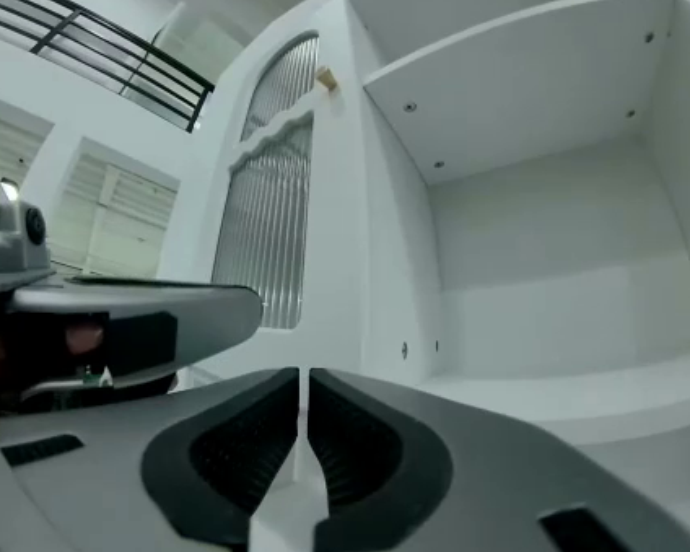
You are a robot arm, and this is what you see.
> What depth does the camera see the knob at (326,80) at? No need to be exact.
0.2 m
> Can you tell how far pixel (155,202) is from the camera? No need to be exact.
1.9 m
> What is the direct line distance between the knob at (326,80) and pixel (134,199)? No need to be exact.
2.6 m
